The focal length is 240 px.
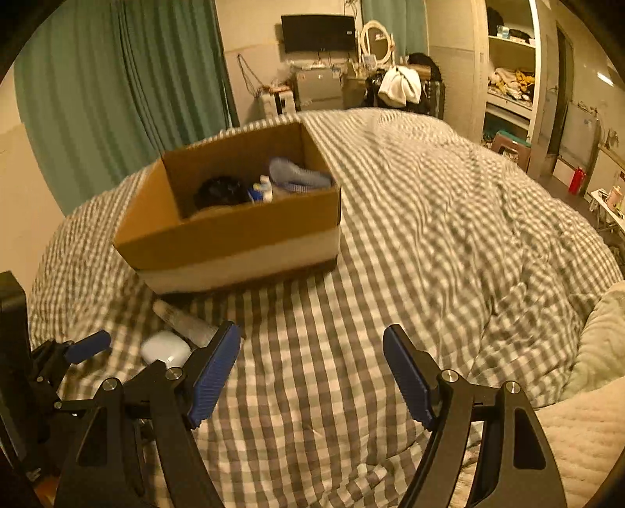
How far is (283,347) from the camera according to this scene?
0.214m

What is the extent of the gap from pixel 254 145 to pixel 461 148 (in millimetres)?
506

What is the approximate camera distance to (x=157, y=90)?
1473 mm

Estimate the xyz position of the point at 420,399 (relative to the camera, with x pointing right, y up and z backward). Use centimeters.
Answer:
(3.8, -4.8, -6.9)

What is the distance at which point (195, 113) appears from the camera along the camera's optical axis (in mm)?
1816

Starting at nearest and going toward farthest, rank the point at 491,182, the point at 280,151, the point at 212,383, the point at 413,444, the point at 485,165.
the point at 212,383 → the point at 413,444 → the point at 280,151 → the point at 491,182 → the point at 485,165

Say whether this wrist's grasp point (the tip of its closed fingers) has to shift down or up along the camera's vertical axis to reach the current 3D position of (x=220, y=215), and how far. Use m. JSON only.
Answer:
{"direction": "up", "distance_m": 0.073}

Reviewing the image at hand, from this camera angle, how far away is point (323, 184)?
195 mm

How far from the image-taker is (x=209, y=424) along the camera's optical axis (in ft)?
0.529

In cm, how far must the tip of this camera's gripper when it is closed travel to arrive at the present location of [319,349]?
9.0

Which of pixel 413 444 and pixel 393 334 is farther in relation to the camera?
pixel 413 444

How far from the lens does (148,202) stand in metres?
0.240

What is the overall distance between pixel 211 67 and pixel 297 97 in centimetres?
93.5

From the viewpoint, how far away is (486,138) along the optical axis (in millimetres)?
1851

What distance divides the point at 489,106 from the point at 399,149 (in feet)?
7.804

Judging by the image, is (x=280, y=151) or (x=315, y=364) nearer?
(x=315, y=364)

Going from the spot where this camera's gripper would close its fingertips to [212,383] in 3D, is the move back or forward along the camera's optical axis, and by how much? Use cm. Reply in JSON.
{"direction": "back", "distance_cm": 5.1}

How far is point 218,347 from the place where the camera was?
0.092 metres

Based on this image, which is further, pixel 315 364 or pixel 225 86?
pixel 225 86

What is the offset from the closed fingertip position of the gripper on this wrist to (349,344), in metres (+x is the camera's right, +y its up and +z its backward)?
(0.032, -0.038, -0.078)

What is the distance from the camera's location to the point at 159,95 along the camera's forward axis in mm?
1523

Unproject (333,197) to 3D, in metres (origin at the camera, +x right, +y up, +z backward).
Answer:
(0.017, 0.052, -0.190)

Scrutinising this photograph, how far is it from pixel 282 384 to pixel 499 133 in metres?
2.167

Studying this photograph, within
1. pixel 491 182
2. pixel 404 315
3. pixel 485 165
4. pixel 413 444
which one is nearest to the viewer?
pixel 413 444

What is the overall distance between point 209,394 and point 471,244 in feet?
1.076

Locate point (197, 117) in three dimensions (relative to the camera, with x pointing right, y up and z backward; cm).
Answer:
(-112.6, 140.6, -184.8)

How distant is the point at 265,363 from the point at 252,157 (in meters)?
0.275
